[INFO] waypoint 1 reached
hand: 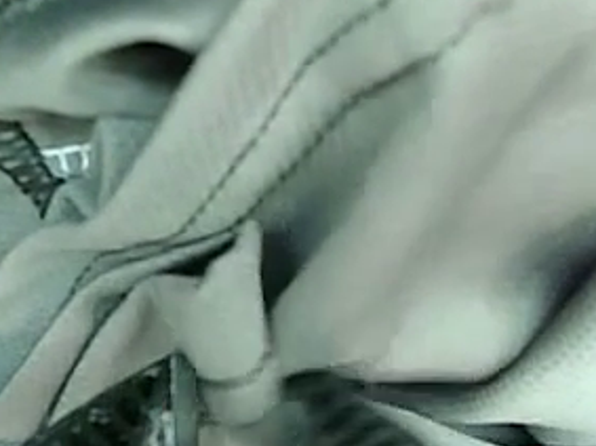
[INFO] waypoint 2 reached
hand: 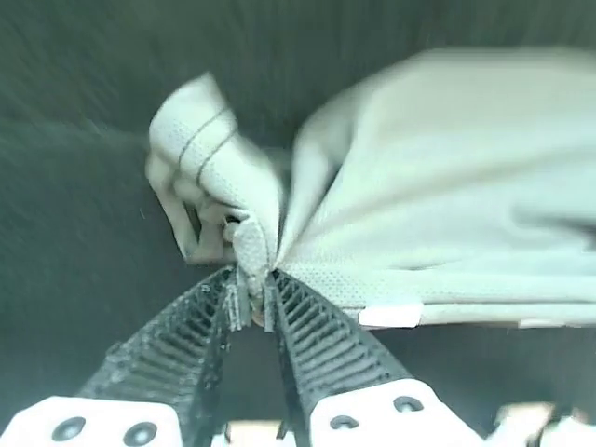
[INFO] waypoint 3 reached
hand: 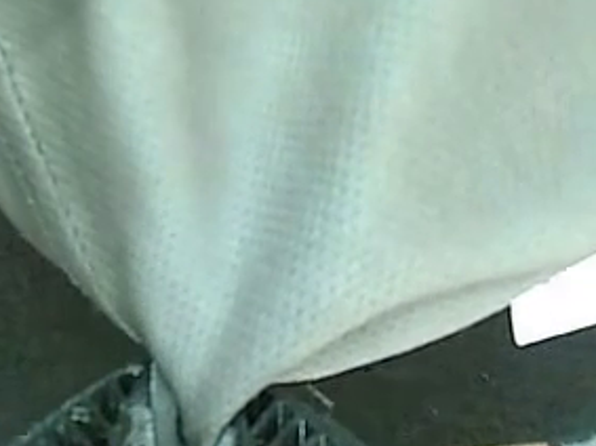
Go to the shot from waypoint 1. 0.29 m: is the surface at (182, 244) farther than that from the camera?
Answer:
no
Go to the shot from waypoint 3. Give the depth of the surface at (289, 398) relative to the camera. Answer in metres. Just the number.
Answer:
0.128
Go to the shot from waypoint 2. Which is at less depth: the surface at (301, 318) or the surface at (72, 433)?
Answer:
surface at (72, 433)
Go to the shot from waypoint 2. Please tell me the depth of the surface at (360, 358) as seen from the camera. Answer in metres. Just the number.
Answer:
0.092
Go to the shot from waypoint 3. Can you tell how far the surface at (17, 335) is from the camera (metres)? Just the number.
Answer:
0.210
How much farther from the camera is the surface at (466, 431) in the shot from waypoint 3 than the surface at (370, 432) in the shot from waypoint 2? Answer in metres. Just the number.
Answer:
0.165
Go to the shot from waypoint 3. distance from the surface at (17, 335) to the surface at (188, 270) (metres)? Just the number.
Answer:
0.086
